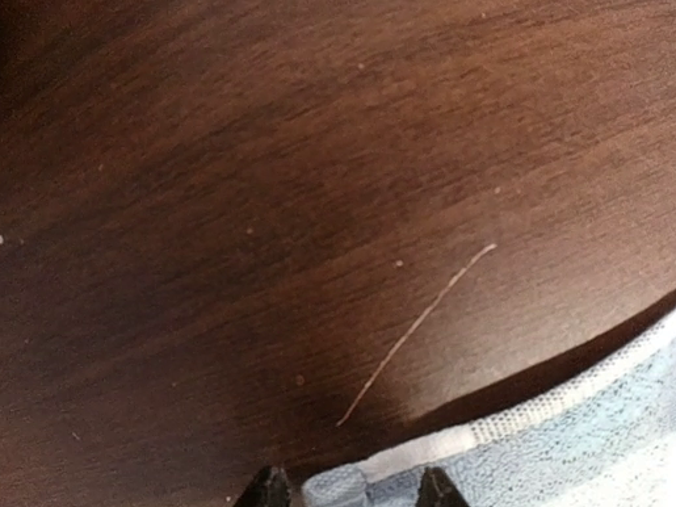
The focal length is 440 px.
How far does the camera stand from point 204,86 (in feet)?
0.29

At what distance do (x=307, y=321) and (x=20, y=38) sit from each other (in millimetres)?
107

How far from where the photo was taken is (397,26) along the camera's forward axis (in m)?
0.09

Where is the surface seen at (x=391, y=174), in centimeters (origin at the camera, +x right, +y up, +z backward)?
(1.1, 1.7, -9.2)

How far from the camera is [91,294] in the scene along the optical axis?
9.5 centimetres

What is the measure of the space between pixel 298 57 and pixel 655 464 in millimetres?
150

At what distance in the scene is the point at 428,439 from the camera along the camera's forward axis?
0.10 m

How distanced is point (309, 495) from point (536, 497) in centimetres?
6.2

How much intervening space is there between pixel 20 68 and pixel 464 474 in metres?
0.15

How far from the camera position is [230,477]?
3.93 inches

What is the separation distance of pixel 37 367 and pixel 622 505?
0.573 ft

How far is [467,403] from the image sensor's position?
0.10 m

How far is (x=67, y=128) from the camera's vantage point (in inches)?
3.56

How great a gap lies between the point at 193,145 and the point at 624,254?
0.11m

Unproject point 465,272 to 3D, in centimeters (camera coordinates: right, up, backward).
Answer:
(2.8, -0.4, -9.5)

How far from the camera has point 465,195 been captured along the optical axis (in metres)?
0.09

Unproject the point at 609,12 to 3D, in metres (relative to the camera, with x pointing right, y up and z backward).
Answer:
(0.070, 0.063, -0.088)

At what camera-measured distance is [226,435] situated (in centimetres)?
9.9
